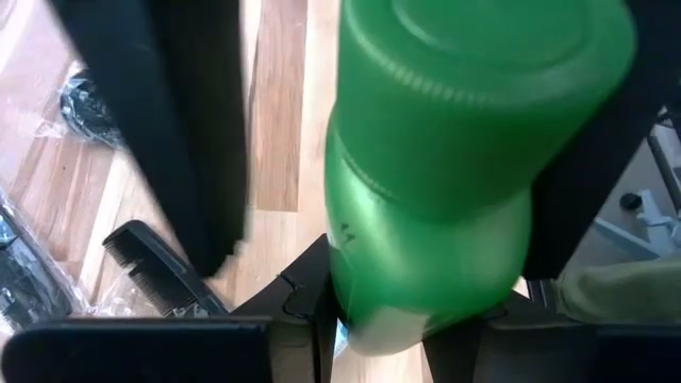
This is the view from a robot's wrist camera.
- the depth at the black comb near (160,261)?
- approx. 8.6 inches
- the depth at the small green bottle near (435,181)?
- approx. 1.8 inches
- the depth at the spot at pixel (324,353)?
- approx. 2.9 inches
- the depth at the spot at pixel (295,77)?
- approx. 11.9 inches
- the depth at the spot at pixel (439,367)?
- approx. 3.1 inches
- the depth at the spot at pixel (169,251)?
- approx. 8.7 inches
